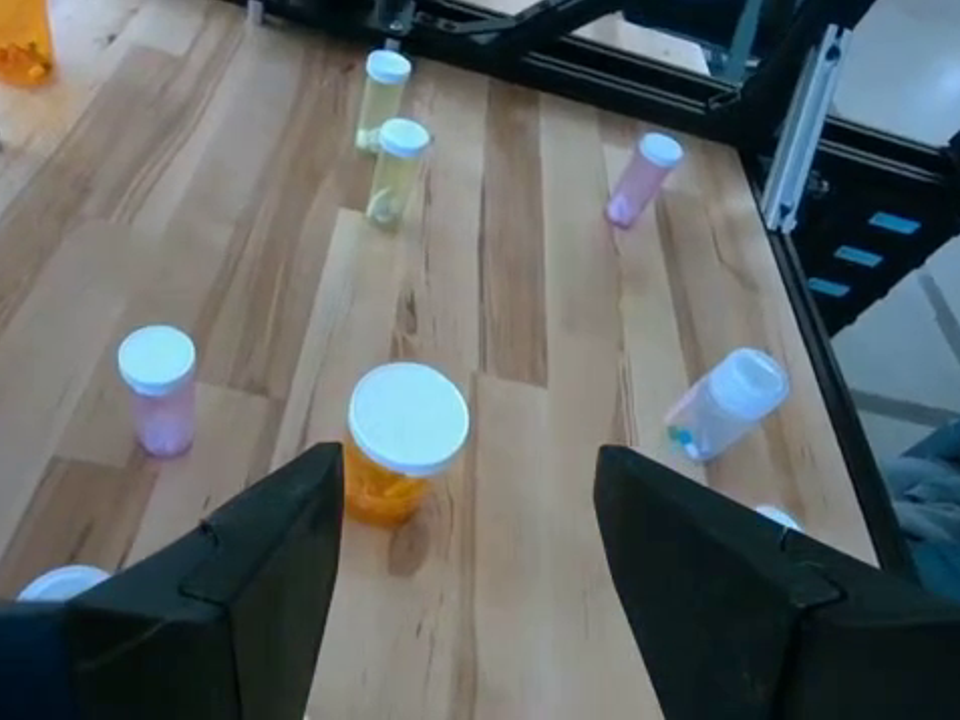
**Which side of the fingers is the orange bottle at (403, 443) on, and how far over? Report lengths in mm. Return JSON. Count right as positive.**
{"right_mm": -18}

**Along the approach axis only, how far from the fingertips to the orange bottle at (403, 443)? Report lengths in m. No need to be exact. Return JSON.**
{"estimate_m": 0.11}

